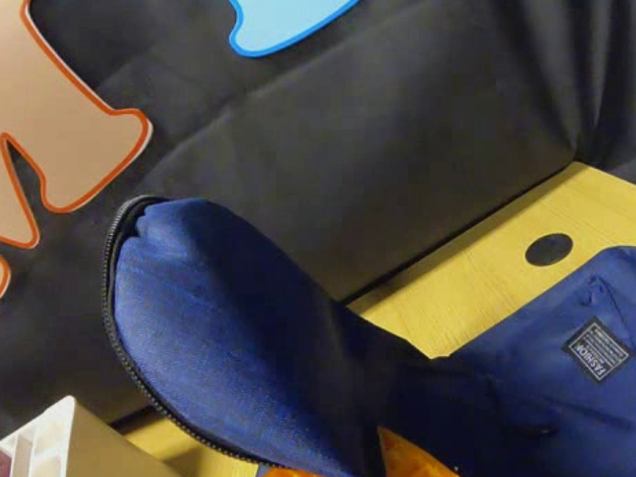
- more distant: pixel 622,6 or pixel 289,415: pixel 622,6
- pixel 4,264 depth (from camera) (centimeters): 42.8
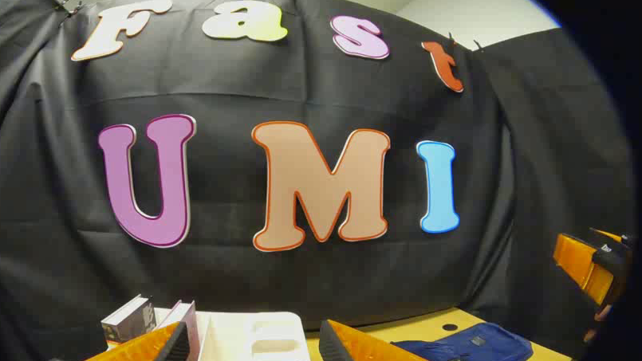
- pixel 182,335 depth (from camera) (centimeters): 10.0
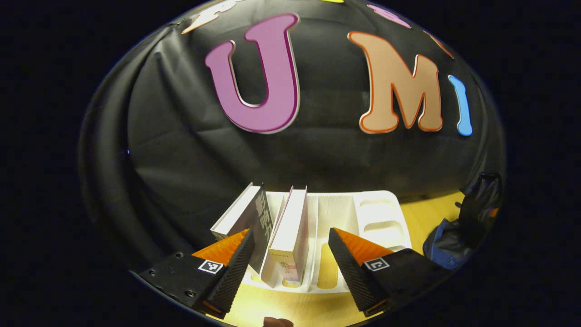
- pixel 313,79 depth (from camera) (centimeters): 27.0
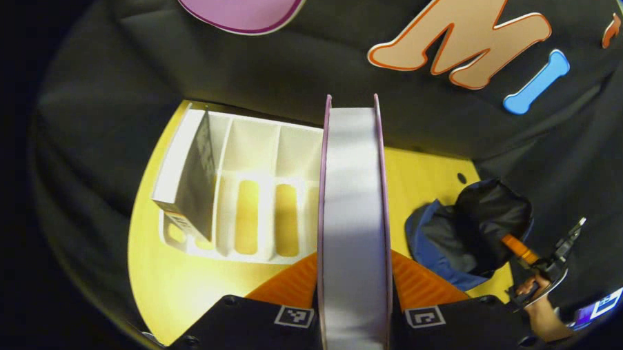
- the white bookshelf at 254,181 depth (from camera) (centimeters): 48.4
